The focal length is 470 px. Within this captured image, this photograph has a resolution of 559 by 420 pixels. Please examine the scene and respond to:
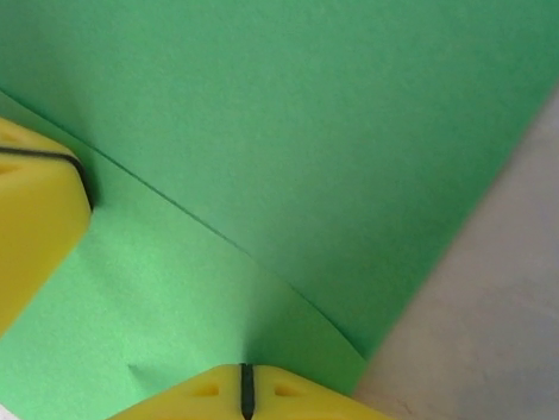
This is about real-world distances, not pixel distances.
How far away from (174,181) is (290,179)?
2.4 centimetres

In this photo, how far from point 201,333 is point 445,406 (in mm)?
47

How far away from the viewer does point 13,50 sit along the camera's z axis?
0.305ft

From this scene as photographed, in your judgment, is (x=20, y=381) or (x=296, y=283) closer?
(x=296, y=283)

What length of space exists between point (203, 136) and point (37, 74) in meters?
0.043

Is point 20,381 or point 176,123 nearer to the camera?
point 176,123

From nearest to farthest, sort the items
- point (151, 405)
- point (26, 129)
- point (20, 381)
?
point (151, 405) < point (26, 129) < point (20, 381)

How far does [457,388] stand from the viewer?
0.071 meters

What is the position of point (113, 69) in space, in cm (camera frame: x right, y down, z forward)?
(-2.9, -2.5, 8.1)

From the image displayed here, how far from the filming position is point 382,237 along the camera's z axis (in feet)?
0.222

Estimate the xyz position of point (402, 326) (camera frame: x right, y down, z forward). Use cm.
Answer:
(1.8, 1.8, 7.2)

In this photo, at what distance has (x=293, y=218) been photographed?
7.4 centimetres

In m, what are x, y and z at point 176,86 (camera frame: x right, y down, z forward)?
(-0.017, -0.020, 0.075)

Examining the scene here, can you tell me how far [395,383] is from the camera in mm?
77

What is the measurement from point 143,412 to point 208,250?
0.029 m

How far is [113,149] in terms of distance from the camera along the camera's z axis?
89 mm

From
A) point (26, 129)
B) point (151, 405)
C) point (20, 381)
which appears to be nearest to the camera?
point (151, 405)

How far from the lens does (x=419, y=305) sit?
0.069 m

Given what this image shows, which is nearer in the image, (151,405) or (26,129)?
(151,405)

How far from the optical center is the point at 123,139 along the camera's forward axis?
0.284 ft

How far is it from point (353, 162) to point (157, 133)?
0.036 m

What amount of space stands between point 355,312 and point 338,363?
1.1 cm

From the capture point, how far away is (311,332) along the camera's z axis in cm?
8.1
